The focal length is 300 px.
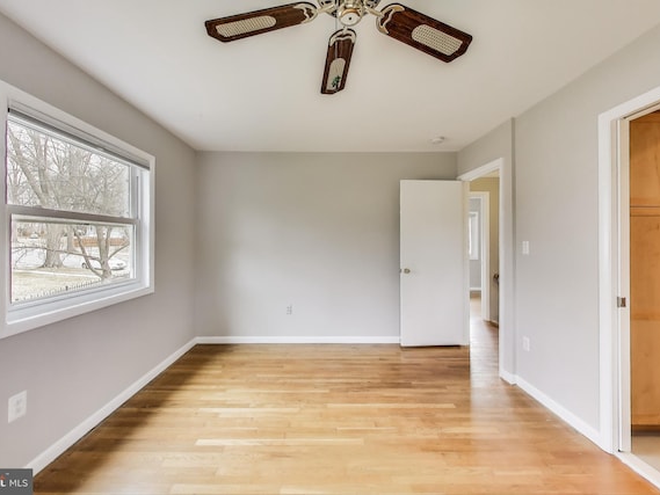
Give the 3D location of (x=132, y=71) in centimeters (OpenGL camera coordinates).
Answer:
(-127, 113, -186)

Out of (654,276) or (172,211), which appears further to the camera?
(172,211)

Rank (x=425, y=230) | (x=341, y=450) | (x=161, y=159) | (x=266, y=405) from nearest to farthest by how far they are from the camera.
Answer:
(x=341, y=450)
(x=266, y=405)
(x=161, y=159)
(x=425, y=230)

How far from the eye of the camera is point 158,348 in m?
2.75

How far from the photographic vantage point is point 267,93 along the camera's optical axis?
2.15 metres

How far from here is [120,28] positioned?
148cm

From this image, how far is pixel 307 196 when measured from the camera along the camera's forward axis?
3602mm

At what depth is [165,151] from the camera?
9.42 ft

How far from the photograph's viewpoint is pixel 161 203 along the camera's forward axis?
287 cm

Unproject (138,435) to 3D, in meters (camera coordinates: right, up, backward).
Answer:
(-1.23, -1.21, -1.86)

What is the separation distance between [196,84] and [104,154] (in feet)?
2.79

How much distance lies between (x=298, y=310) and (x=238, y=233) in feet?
3.92

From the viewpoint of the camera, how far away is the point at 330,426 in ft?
6.55

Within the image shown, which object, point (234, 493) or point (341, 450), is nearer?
point (234, 493)

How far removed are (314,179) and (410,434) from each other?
274 cm

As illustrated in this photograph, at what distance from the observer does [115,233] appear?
2.38m

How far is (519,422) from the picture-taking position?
2.07 m

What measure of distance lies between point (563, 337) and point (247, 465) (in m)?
2.24

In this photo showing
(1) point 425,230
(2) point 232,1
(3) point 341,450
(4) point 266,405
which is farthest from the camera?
(1) point 425,230

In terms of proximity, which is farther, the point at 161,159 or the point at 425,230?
the point at 425,230

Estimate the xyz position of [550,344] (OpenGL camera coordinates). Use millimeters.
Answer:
(1643, -729, -2243)

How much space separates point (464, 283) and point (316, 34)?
3.02 m

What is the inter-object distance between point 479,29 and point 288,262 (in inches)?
109
